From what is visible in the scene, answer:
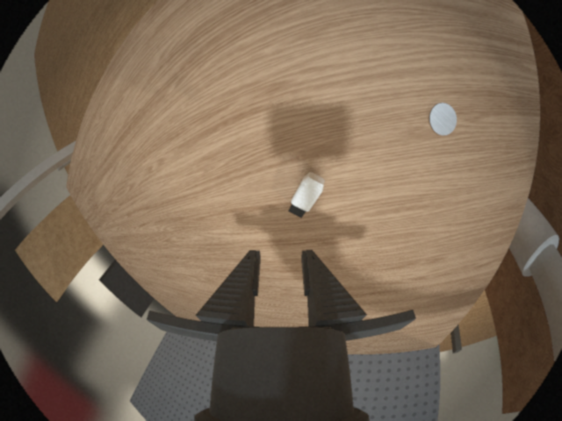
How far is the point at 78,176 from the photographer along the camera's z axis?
1.048 ft

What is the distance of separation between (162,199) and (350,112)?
0.836 feet

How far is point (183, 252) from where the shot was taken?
313 millimetres

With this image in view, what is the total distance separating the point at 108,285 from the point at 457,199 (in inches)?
82.41

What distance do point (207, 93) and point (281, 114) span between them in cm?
6.9

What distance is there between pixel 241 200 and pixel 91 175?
1.310 ft

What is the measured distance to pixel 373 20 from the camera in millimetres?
74

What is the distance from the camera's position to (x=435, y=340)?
31.5cm

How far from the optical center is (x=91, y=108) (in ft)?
0.575

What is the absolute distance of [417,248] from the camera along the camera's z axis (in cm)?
17.4

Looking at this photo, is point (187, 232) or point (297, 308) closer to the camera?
point (187, 232)

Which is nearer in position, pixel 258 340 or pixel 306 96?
pixel 258 340

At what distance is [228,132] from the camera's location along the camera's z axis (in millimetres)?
157

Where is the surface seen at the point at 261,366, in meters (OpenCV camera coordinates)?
(-0.006, 0.047, 0.046)

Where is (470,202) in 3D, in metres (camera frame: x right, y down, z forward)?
(0.182, -0.008, 0.124)

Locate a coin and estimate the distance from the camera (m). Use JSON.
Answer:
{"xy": [443, 118], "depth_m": 0.097}

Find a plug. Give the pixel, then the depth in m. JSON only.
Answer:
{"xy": [306, 194], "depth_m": 0.158}

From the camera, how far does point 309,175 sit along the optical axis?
152 mm

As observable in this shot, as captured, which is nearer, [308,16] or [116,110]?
[308,16]
